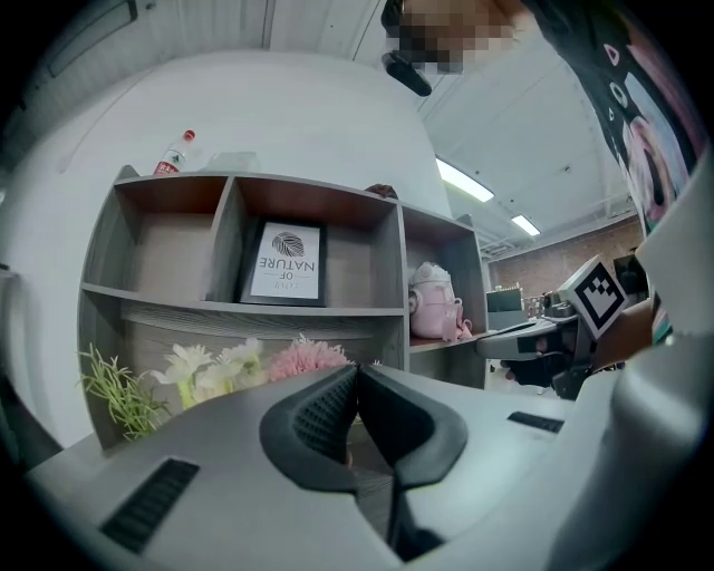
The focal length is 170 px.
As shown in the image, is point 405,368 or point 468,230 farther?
point 468,230

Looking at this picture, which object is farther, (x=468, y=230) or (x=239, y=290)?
(x=468, y=230)

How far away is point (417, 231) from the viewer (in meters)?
0.397

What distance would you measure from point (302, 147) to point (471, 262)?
0.557 metres

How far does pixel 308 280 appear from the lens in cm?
31.4

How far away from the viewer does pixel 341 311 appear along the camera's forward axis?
24.4 centimetres

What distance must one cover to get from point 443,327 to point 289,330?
0.978 ft

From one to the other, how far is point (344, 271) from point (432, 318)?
0.216 metres

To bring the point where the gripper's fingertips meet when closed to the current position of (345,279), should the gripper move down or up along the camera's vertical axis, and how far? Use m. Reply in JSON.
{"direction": "up", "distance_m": 0.065}

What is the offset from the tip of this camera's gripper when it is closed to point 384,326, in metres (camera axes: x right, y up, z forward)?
(0.044, -0.028, 0.208)

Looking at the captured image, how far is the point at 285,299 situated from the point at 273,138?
0.452 m

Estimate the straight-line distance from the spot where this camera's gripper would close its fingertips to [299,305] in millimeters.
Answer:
212

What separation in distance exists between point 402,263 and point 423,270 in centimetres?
9.4

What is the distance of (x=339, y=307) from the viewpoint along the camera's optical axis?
1.202ft

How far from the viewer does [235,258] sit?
268 mm

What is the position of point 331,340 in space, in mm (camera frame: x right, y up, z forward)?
(-53, -118, 338)

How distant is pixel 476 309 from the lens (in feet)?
1.217

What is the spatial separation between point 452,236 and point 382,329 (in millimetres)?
309

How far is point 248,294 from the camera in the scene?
26.1 centimetres

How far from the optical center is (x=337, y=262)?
38.4 cm

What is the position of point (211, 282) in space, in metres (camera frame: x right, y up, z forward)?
(-0.201, 0.002, 0.189)

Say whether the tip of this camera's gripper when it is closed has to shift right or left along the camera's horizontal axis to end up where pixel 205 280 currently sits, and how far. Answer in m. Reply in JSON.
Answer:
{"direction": "left", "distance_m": 0.205}

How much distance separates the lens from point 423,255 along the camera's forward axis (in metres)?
0.477

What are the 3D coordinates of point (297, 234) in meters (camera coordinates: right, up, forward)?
(-0.128, 0.106, 0.341)
